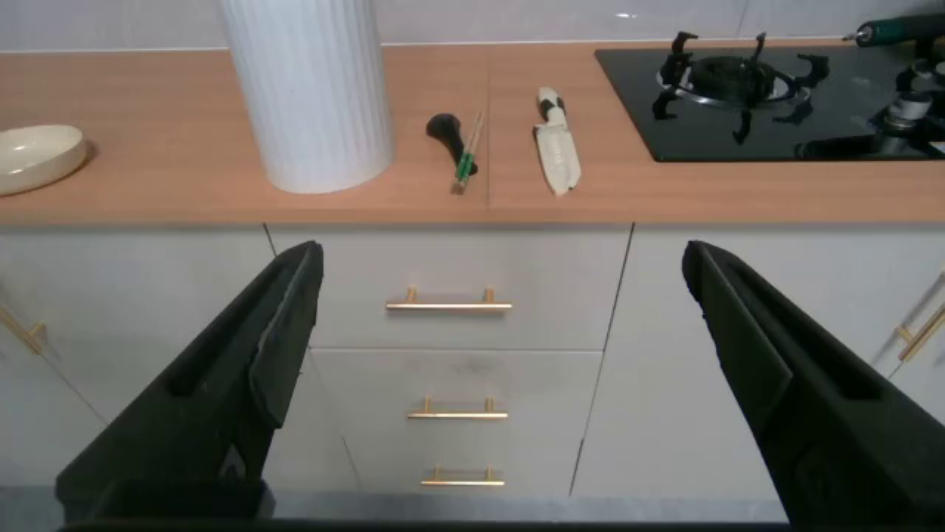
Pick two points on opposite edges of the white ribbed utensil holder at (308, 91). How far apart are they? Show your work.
True size ≈ 13.2 cm
Endpoints: (245, 100), (384, 81)
Size in the image = √((384 − 245)² + (100 − 81)²) = 140 px
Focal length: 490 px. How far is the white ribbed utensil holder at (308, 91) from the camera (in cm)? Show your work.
Depth = focal length × true size / size in the image = 490 × 13.2 / 140 = 46.2 cm
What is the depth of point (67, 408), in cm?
81.9
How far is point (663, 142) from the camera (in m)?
0.563
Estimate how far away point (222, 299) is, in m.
0.592
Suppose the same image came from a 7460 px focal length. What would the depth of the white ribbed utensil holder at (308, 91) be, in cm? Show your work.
Depth = focal length × true size / size in the image = 7460 × 13.2 / 140 = 703.4 cm
